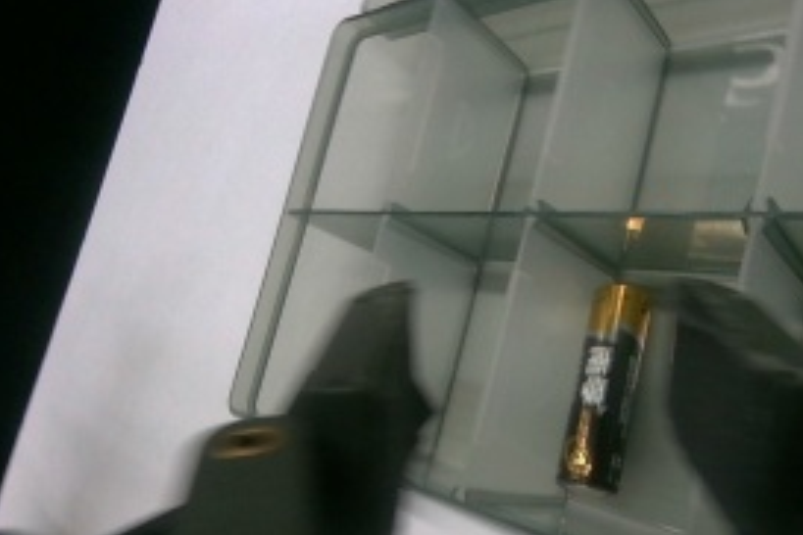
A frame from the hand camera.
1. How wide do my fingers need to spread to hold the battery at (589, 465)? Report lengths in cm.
1.3 cm
